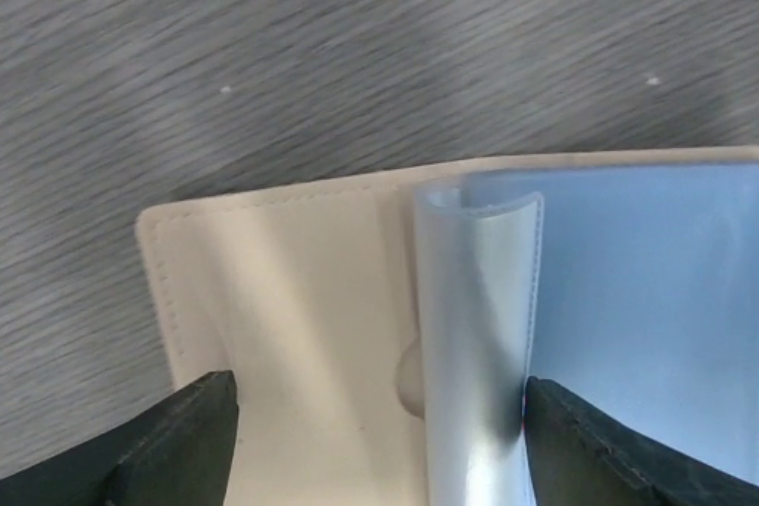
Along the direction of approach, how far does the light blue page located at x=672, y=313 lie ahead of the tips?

Approximately 6 millimetres.

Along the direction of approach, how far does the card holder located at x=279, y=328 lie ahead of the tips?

Approximately 21 millimetres.

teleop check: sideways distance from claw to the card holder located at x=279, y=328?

24 millimetres to the left.

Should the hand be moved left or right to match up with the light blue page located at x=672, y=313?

Right.

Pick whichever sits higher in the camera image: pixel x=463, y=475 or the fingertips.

The fingertips.

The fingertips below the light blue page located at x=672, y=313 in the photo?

Yes.

